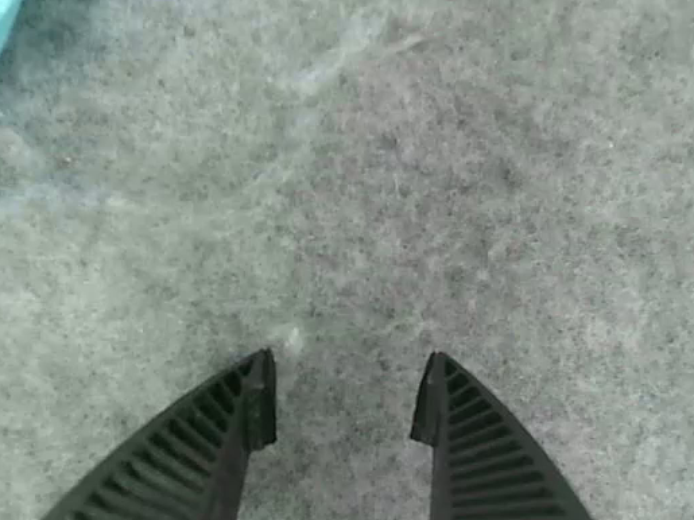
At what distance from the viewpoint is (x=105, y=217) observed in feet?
0.422

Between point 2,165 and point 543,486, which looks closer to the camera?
point 543,486

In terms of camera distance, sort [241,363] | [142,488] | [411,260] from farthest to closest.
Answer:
[411,260], [241,363], [142,488]

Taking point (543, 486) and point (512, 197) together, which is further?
point (512, 197)

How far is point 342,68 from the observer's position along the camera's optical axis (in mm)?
142

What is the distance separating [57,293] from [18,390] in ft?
0.069

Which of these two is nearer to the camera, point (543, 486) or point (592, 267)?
point (543, 486)

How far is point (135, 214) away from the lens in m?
0.130

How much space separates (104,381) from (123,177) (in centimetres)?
4.4

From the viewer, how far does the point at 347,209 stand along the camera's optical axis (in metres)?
0.138

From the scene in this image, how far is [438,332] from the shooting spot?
0.139 m

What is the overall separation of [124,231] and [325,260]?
1.72 inches

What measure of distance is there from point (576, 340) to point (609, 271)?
1.9 centimetres

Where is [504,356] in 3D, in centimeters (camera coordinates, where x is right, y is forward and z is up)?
(3.6, 14.1, -2.2)

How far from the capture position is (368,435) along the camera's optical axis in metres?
0.134

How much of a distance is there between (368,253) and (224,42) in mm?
57

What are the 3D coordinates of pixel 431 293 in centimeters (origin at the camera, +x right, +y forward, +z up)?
(1.9, 14.0, -0.8)

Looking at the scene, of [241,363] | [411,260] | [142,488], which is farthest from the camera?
[411,260]

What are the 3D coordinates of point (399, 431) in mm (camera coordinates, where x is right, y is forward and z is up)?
(12, 135, -38)

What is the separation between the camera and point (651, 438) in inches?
5.74

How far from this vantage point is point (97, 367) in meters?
0.125

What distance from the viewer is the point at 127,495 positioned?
0.289 feet
